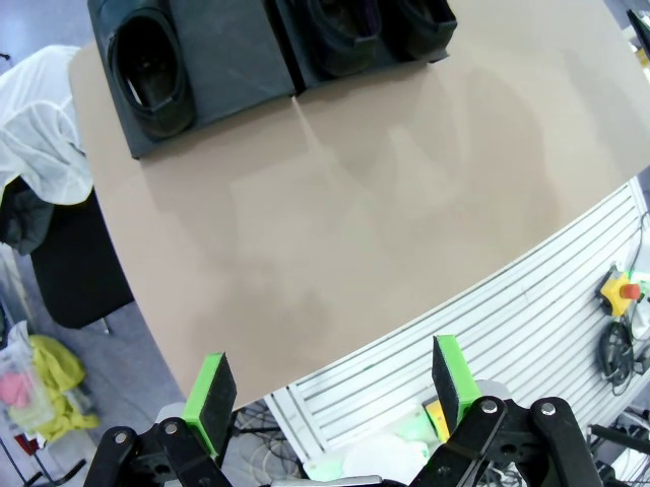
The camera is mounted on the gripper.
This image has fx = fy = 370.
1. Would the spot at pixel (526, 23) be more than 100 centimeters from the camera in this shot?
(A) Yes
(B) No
(B) No
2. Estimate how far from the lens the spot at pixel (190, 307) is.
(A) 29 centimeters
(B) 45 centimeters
(B) 45 centimeters
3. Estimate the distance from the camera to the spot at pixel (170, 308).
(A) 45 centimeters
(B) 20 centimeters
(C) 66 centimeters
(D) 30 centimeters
(A) 45 centimeters
